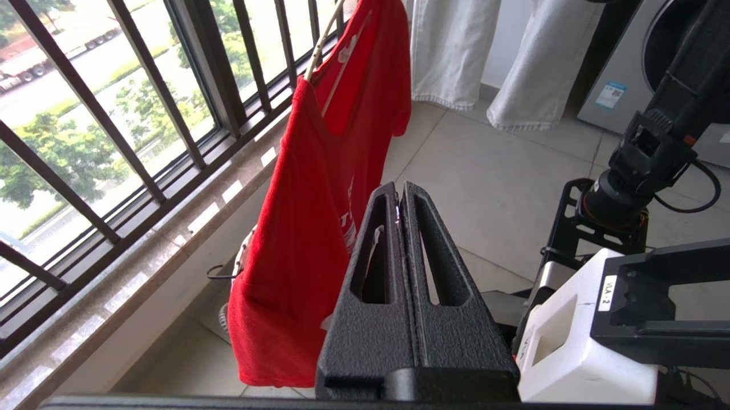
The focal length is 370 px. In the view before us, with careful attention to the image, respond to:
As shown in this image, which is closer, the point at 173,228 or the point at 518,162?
the point at 173,228

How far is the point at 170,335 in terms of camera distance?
0.98 metres

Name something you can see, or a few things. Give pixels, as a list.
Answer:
- white block [575,336]

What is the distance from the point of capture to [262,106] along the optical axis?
1.07 meters

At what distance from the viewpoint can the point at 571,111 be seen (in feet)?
5.38

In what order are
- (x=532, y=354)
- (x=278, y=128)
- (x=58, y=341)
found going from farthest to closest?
(x=278, y=128) → (x=58, y=341) → (x=532, y=354)

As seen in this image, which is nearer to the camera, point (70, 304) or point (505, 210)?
point (70, 304)

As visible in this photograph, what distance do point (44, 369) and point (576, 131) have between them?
1.87 m

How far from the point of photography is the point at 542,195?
137.3 centimetres

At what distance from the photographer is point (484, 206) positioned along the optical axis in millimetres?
1344

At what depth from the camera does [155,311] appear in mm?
882

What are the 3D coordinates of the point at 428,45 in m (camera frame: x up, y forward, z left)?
(0.479, 1.092, -0.187)

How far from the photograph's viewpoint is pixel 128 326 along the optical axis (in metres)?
0.82

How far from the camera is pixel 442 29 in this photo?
1.03m

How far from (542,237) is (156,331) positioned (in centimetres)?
120.4

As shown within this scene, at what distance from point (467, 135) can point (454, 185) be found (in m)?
0.29

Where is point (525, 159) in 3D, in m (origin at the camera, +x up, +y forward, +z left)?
(0.194, 1.477, -0.644)

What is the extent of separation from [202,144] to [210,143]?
0.071 ft
